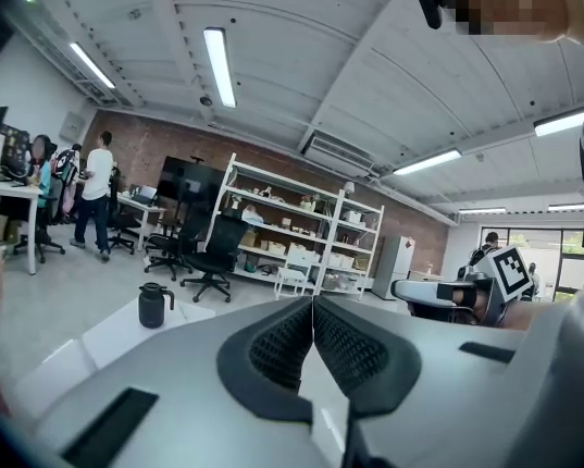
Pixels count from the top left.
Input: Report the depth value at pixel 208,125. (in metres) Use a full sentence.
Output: Pixel 208,125 sits 3.12 metres from the camera.
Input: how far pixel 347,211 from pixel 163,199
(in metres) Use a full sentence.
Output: The real-world distance between pixel 347,211 and pixel 163,199 is approximately 3.97 metres.
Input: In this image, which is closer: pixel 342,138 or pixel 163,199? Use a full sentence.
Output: Checking pixel 342,138 against pixel 163,199, the one with less depth is pixel 342,138.
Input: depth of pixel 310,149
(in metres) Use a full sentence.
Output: The distance between the lens and pixel 310,149 is 3.04 metres.
